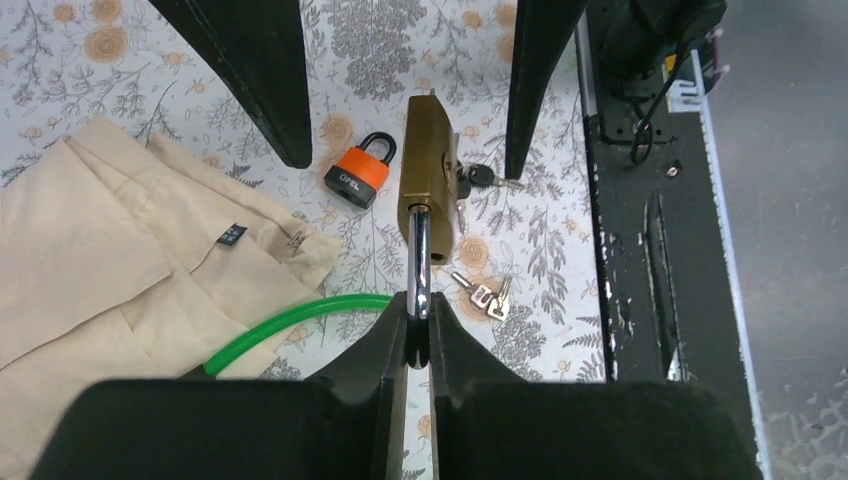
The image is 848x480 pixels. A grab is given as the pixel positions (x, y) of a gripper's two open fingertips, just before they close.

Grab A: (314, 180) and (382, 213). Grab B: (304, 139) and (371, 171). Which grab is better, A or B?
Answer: A

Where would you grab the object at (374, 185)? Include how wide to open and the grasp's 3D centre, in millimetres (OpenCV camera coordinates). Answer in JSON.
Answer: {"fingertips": [[337, 150], [397, 184]], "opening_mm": 65, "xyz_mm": [-54, -71, 395]}

